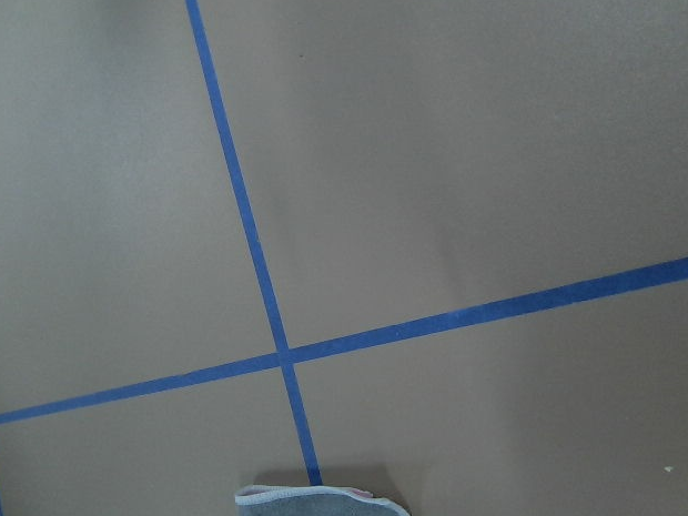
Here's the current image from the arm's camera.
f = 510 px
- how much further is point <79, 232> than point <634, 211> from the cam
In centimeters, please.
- 19.2 cm
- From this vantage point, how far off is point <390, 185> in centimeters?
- 30.8 cm
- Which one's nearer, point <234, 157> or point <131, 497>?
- Point <234, 157>
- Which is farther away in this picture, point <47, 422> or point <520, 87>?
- Point <47, 422>
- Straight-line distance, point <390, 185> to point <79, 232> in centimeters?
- 29.1 cm
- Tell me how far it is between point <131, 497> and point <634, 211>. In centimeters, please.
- 43.0 cm
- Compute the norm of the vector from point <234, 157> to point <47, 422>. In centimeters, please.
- 32.4 cm
